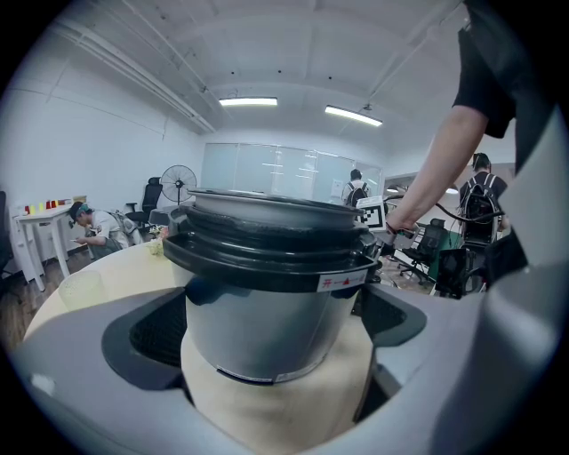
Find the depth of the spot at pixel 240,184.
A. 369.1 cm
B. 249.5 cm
A
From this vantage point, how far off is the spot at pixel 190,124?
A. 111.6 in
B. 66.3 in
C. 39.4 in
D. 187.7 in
A
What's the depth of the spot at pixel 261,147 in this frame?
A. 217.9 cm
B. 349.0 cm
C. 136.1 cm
B
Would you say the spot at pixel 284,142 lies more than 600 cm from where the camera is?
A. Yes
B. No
B
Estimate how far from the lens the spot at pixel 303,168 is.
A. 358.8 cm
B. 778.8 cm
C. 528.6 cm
A
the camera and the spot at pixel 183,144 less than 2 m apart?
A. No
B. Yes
A
